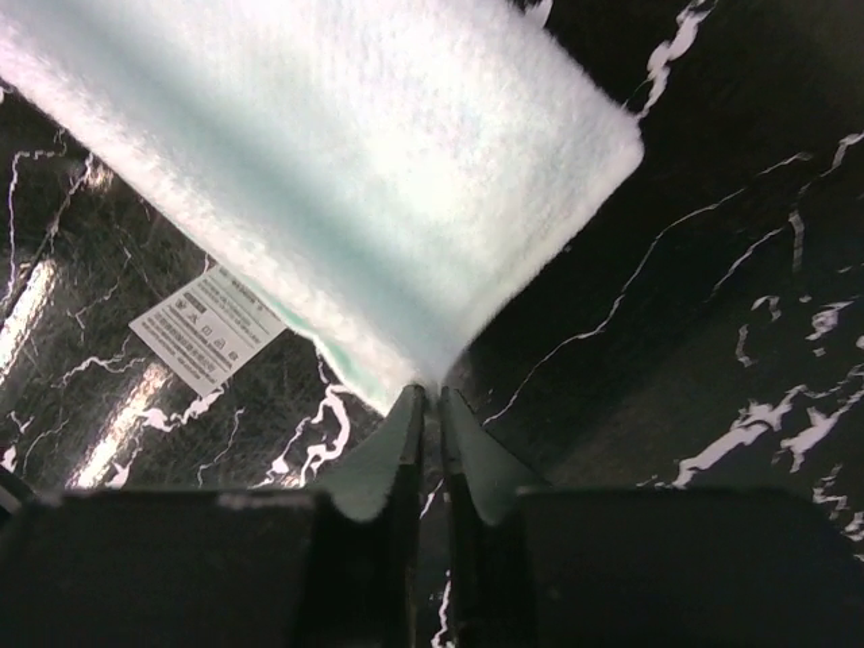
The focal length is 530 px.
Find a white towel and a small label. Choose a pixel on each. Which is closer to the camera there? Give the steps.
White towel: pixel (385, 161), depth: about 15.7 cm
Small label: pixel (208, 330), depth: about 20.2 cm
Comparison: 15.7 < 20.2
Answer: white towel
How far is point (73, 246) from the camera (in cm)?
20.4
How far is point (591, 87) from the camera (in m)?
0.148
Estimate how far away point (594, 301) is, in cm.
17.1
